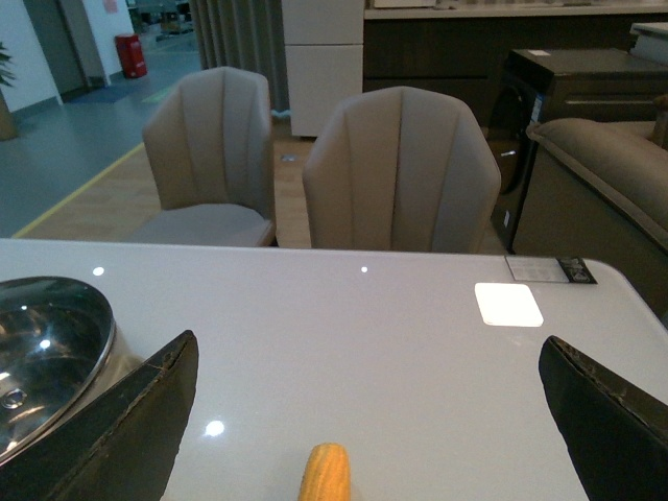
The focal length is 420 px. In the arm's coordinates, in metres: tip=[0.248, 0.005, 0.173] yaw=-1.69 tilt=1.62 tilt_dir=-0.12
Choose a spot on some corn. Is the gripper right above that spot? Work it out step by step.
Corn: pixel (325, 473)
Spot straight below the gripper: below the picture
Gap right in the picture ≈ -0.025 m
Gap up in the picture ≈ 0.159 m
Picture right, in the arm's axes = (cos(yaw), sin(yaw)) = (cos(-1.69), sin(-1.69)) = (-0.119, -0.993)
Picture up, in the arm's axes = (-sin(yaw), cos(yaw)) = (0.993, -0.119)
Move = gap right * picture right + gap up * picture up = -0.025 * (-0.119, -0.993) + 0.159 * (0.993, -0.119) = (0.161, 0.006) m
Target = tip + move = (0.248, 0.005) + (0.161, 0.006) = (0.409, 0.011) m
Distance to move = sqrt(0.161^2 + 0.006^2) = 0.161 m
Lined up (within 0.02 m)? 0.161 >= 0.02, so no
